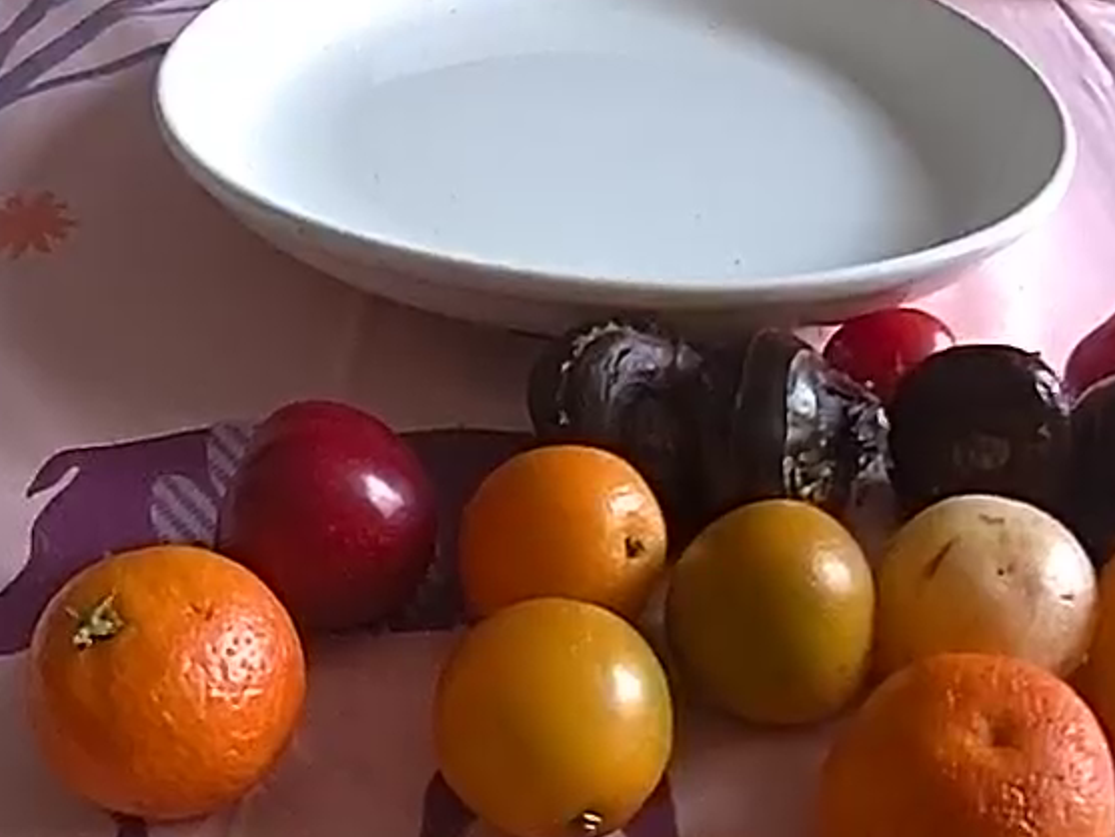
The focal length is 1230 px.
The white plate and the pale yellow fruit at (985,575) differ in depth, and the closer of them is the pale yellow fruit.
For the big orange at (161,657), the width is 4 centimetres.
